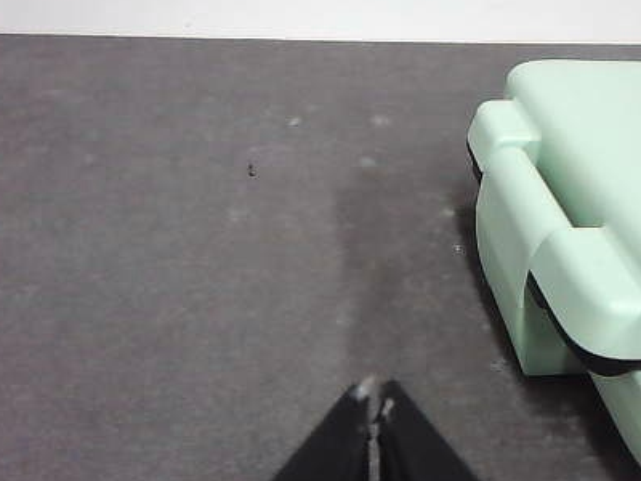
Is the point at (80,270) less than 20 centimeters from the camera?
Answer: no
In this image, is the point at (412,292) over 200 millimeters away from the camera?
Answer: yes
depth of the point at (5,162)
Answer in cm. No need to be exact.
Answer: Close to 47 centimeters.
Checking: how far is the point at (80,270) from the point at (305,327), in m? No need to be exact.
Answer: Roughly 0.12 meters.
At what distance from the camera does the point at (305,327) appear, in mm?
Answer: About 332 millimeters from the camera.
